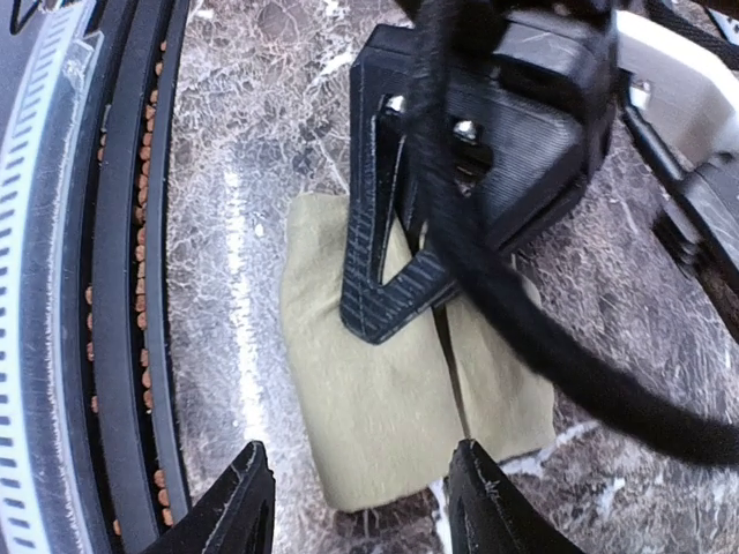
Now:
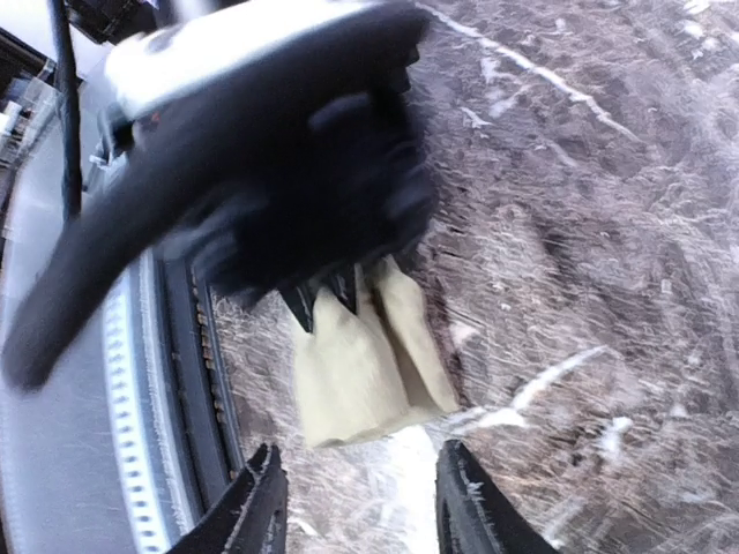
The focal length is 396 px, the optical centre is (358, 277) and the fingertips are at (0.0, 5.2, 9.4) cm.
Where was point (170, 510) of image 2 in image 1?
[60, 508]
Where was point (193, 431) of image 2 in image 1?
[101, 408]
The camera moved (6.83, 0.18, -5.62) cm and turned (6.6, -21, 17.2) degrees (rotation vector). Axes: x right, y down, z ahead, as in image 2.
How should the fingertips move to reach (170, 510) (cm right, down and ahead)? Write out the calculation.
Match in image 1: (60, 508)
Lens distortion: too large to triangulate
Depth ≈ 20.0 cm
Right of the camera ≈ -11.9 cm
Down from the camera ≈ 14.7 cm
From the fingertips = (right, down, depth) - fingertips = (-11.9, 14.7, 20.0) - (0.0, 5.2, 9.4) = (-11.9, 9.5, 10.6) cm
Between the fingers? no
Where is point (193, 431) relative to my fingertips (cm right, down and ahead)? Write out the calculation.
Match in image 1: (101, 408)
Lens distortion: noticeable, but triangulation still works here
With the camera's turn undone = (101, 408) rotated by (-6.6, 21, -17.2) degrees = (314, 484)
Shift in x = 314 - 193 = 121 px
Pixels from centre = 314 - 358 = -44 px
Depth = (focal length * move right - pixels from centre * move ahead) / shift = (396 * 6.83 - (-44) * (-5.62)) / 121 = (2704.68 - 247.28) / 121 = 2457.4 / 121 = 20.3 cm
Right of the camera ≈ -9.5 cm
Down from the camera ≈ 8.8 cm
From the fingertips = (right, down, depth) - fingertips = (-9.5, 8.8, 20.3) - (0.0, 5.2, 9.4) = (-9.5, 3.6, 10.9) cm
Between the fingers? no
